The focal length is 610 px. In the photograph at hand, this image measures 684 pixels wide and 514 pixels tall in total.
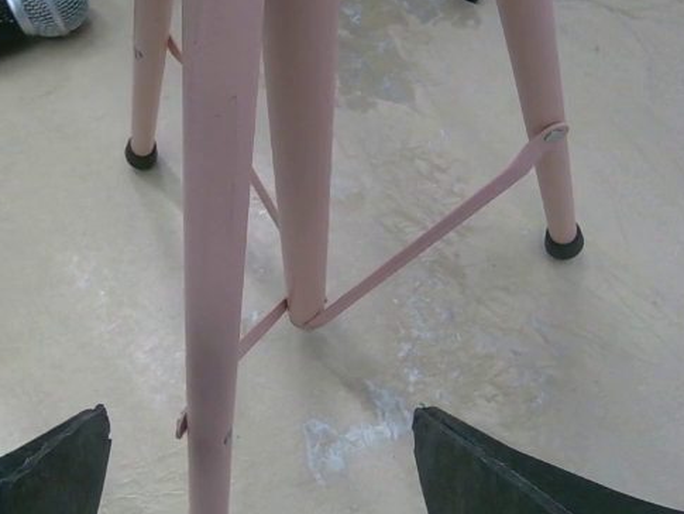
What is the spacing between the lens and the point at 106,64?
0.417m

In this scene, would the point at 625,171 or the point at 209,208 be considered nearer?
the point at 209,208

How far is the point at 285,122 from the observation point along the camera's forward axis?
17.3cm

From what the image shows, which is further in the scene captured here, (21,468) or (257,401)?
(257,401)

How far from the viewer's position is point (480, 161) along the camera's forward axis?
391 mm

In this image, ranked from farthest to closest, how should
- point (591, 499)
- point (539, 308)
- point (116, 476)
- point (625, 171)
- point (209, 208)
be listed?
point (625, 171), point (539, 308), point (116, 476), point (209, 208), point (591, 499)

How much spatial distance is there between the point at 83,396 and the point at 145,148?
0.471ft

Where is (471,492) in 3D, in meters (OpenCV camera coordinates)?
(0.022, 0.041, 0.109)

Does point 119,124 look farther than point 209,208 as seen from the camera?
Yes

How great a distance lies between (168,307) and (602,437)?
0.777 feet

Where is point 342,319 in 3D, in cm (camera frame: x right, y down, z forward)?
(-0.1, 3.5, 34.0)

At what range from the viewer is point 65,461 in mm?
106

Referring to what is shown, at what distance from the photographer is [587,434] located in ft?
1.048

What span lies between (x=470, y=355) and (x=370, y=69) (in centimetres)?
20.5

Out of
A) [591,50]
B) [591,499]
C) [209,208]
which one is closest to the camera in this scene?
[591,499]

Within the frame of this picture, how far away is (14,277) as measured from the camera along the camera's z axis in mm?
341

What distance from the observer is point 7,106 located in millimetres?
397

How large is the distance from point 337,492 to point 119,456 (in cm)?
11.3

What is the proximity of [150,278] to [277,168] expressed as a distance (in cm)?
18.0

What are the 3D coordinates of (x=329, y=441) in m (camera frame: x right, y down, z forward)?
(-0.007, 0.094, 0.310)

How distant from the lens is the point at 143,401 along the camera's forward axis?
0.314 m

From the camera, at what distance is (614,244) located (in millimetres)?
369

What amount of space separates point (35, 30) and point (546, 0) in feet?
1.182
